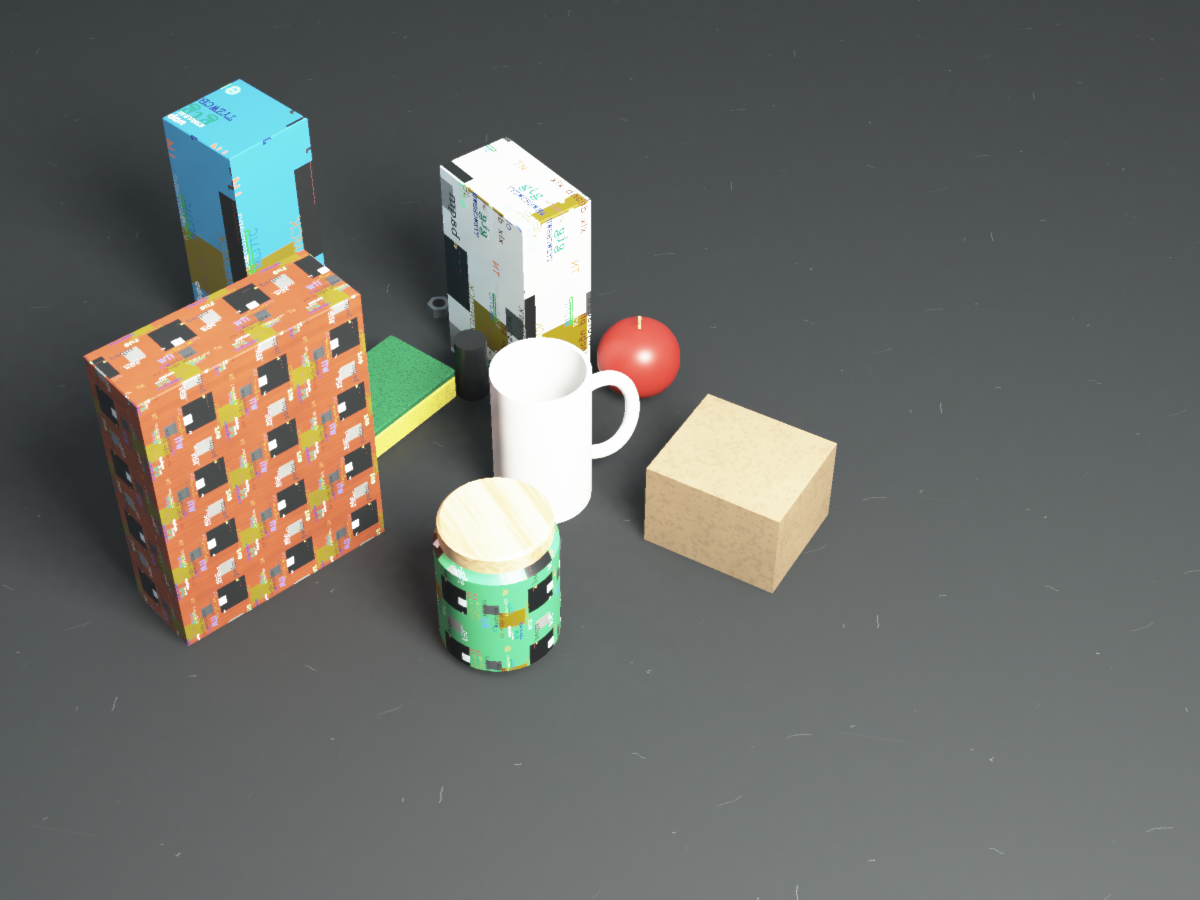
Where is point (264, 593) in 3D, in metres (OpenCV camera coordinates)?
(-0.223, 0.095, 1.265)

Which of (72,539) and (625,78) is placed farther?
(625,78)

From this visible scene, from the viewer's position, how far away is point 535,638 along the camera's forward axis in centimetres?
121.1

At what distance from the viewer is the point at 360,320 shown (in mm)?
1187

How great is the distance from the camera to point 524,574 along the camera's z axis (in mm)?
1168

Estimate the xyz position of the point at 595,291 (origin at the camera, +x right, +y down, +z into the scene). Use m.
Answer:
(-0.004, -0.126, 1.513)

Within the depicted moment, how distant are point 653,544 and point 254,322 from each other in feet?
1.07

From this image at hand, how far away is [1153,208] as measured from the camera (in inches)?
62.95

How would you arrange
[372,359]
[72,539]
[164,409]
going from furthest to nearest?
[372,359]
[72,539]
[164,409]

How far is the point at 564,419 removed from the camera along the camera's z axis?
1262mm

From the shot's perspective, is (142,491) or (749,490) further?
(749,490)

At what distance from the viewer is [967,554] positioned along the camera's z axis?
1306 millimetres

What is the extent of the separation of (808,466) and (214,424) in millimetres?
391

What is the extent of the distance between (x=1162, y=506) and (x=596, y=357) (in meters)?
0.43

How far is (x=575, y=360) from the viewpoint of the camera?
1293mm

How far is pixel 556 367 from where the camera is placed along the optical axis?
1.31m

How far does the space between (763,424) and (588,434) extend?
0.12 metres

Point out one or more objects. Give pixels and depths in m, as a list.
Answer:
- cylinder (471, 365): 1.393 m
- nut (438, 307): 1.484 m
